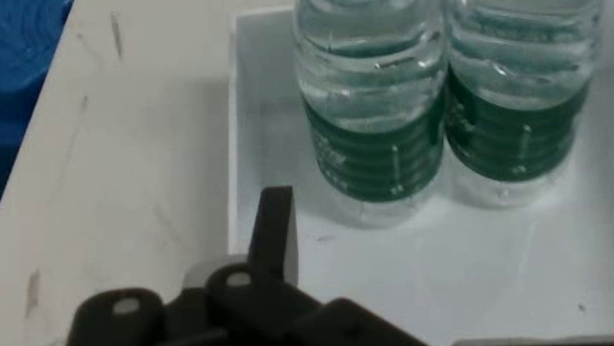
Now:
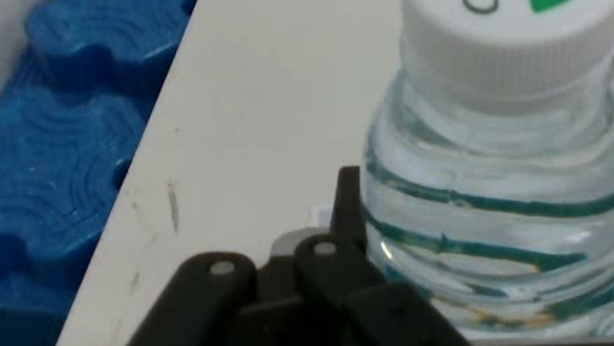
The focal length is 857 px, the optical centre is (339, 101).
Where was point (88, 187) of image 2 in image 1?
[39, 26]
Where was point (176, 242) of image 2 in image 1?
[122, 68]
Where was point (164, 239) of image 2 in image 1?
[109, 66]
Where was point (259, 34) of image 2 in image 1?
out of view
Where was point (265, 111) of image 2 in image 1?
out of view
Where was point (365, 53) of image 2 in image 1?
out of view
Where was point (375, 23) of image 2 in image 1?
out of view
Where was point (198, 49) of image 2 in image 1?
out of view
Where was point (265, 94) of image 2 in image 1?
out of view
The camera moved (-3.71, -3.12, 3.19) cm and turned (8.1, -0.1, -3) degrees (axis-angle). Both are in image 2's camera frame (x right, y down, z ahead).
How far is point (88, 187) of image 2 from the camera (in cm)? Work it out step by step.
In image 1: (39, 26)
Lens distortion: small
Without the rotation = (39, 26) rotated by (-8.1, 0.1, 3) degrees = (43, 132)
Parallax in y = 132 - 187 = -55 px
Pixels from centre = 132 - 101 = 31 px
Depth = (focal length · move down - pixels from centre · move ahead) / parallax = (857 · (-3.12) - 31 · 3.19) / (-55) = (-2673.84 - 98.89) / (-55) = -2772.73 / (-55) = 50.4 cm
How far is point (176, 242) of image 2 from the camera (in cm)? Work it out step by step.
In image 1: (122, 68)
Lens distortion: small
Without the rotation = (122, 68) rotated by (-8.1, 0.1, 3) degrees = (122, 178)
Parallax in y = 178 - 242 = -64 px
Pixels from centre = 178 - 101 = 77 px
Depth = (focal length · move down - pixels from centre · move ahead) / parallax = (857 · (-3.12) - 77 · 3.19) / (-64) = (-2673.84 - 245.63) / (-64) = -2919.47 / (-64) = 45.6 cm
